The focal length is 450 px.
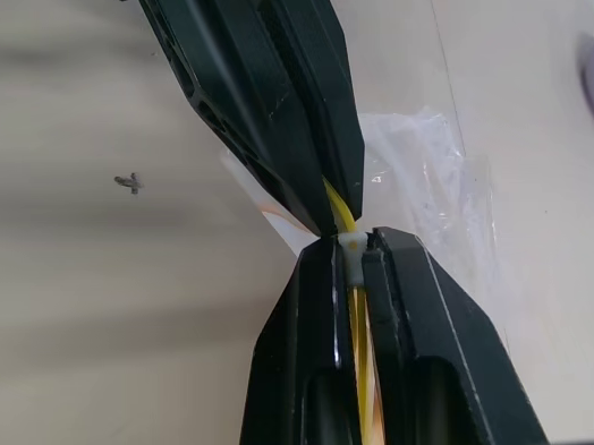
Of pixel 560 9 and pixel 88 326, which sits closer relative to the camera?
pixel 88 326

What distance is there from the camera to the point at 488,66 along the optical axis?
0.31m

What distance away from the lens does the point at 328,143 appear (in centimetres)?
9.7

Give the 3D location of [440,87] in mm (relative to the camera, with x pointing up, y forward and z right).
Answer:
(81, 263, 86)

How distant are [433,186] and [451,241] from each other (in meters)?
0.03

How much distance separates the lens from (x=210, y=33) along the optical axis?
0.08 metres

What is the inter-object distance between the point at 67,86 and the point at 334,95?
93 mm

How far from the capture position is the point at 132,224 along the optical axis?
0.471 feet

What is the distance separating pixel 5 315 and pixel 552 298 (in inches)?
11.55

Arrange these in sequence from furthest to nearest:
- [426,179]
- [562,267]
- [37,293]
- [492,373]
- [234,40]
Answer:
[562,267], [426,179], [37,293], [234,40], [492,373]

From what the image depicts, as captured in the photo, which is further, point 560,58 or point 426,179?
point 560,58

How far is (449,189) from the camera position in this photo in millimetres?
237

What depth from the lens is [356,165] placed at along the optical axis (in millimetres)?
102

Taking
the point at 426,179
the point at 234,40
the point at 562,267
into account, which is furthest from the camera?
the point at 562,267

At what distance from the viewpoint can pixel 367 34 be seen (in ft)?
0.76

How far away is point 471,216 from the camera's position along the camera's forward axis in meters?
0.24

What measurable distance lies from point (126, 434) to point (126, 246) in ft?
0.18

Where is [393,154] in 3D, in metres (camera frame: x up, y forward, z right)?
(0.033, 0.216, 0.047)

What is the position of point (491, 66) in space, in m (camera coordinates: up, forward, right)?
(0.113, 0.313, 0.140)

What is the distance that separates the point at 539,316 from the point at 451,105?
13.9cm

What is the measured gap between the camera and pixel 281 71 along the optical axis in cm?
9.0

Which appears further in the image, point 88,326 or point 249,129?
point 88,326
